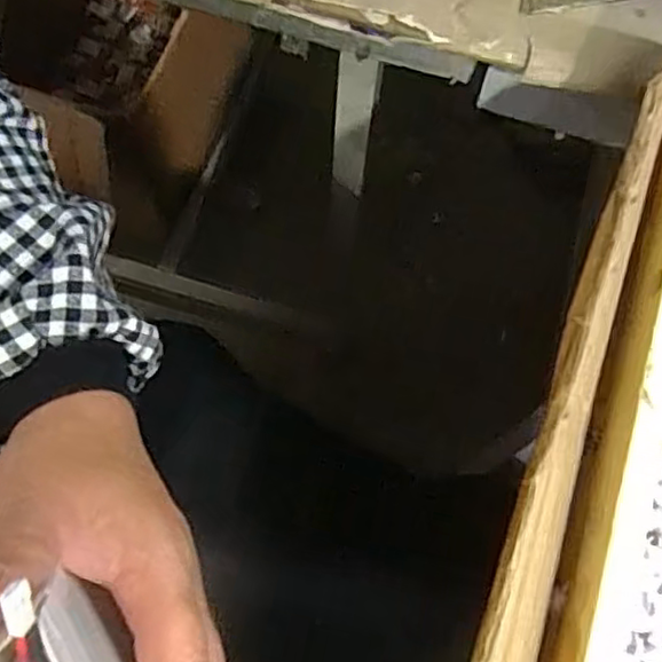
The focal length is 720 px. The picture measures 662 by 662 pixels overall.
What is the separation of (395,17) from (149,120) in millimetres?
849

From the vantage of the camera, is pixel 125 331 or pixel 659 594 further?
pixel 125 331

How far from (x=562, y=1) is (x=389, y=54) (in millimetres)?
83

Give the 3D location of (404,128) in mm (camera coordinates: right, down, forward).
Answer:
(120, -327, 1131)

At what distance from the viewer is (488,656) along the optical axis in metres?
0.195

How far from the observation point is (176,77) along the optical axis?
102.5 centimetres

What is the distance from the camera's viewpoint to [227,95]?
3.421 feet

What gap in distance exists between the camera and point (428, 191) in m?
1.163

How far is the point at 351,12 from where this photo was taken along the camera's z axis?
0.310 metres

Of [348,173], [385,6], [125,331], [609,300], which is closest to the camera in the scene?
[609,300]

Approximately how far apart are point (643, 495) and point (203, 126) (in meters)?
0.972

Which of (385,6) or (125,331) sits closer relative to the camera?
(125,331)

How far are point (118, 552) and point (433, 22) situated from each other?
0.796 ft

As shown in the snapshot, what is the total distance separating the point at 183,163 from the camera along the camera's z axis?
3.682 ft

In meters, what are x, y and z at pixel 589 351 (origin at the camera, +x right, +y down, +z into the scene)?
(0.085, 0.006, 0.231)

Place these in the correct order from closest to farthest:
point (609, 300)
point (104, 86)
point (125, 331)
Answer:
point (609, 300), point (125, 331), point (104, 86)

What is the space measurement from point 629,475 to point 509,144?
95.4cm

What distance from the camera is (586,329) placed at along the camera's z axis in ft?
0.752

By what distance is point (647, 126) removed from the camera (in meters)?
0.244

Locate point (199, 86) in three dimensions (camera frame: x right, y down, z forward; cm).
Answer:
(-18.9, -35.6, 103.1)

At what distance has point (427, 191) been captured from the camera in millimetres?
1162

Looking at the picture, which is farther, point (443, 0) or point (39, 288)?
point (443, 0)

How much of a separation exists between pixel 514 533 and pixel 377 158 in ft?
3.309
